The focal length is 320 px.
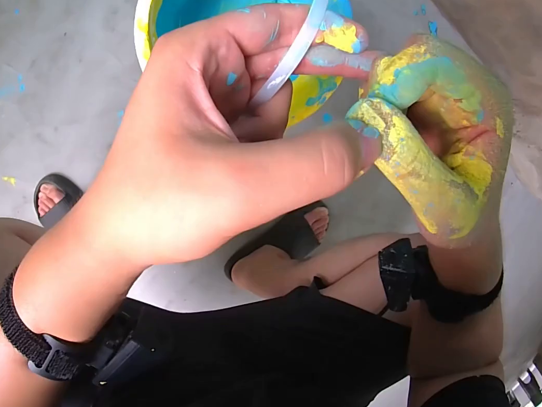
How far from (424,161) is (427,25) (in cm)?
71.6

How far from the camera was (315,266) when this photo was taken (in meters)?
0.505

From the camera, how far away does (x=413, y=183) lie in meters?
0.115

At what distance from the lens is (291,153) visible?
0.091 metres

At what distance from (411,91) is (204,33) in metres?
0.082

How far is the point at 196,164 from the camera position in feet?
0.304

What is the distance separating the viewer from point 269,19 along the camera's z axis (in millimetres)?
115

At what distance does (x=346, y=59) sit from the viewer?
0.137 meters

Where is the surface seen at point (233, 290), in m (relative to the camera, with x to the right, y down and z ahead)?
(-0.090, 0.219, 0.774)

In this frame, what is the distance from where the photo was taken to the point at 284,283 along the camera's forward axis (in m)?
0.535

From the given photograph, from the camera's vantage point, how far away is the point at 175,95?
10.3 centimetres

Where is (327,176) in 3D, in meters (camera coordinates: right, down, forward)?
(0.017, -0.008, 0.093)

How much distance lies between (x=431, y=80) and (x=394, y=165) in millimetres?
37

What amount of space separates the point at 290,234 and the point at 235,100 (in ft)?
1.861

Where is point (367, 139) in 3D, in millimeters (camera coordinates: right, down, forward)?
(35, -22, 108)

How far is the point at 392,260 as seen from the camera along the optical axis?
0.233 metres
